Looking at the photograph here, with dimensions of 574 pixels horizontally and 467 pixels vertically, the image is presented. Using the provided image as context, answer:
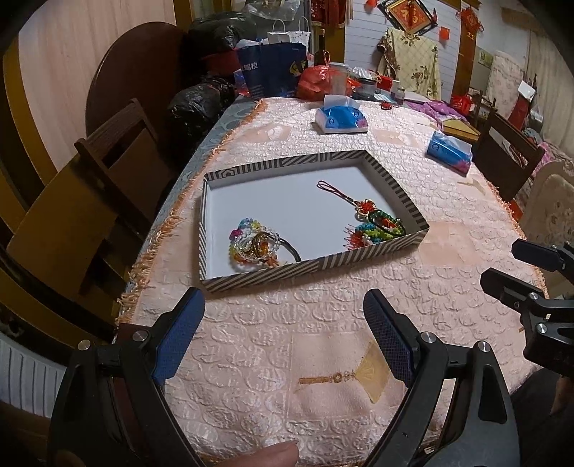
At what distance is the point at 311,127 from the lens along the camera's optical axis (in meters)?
0.584

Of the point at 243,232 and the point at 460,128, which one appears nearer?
the point at 243,232

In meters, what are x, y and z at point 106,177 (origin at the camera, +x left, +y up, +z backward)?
(0.543, 0.175, -0.498)

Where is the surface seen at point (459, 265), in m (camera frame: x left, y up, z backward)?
(-0.285, -0.049, -0.274)

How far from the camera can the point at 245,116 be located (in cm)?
67.3

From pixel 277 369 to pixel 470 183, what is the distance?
0.604m

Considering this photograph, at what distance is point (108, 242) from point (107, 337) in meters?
0.348

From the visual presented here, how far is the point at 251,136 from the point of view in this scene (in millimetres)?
555

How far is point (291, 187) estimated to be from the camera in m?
0.401

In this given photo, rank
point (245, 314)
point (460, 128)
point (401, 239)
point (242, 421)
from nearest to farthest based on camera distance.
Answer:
1. point (242, 421)
2. point (245, 314)
3. point (401, 239)
4. point (460, 128)

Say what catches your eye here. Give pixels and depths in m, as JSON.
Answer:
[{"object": "shallow striped box", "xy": [384, 175], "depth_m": 0.373}]

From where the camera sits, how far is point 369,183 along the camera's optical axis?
1.320ft

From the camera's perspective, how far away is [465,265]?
0.895 ft

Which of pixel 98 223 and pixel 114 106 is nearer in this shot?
pixel 98 223

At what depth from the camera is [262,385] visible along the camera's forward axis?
200mm

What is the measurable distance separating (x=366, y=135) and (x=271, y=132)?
10.55 inches

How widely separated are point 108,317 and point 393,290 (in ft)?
2.856

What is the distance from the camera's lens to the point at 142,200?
0.680 meters
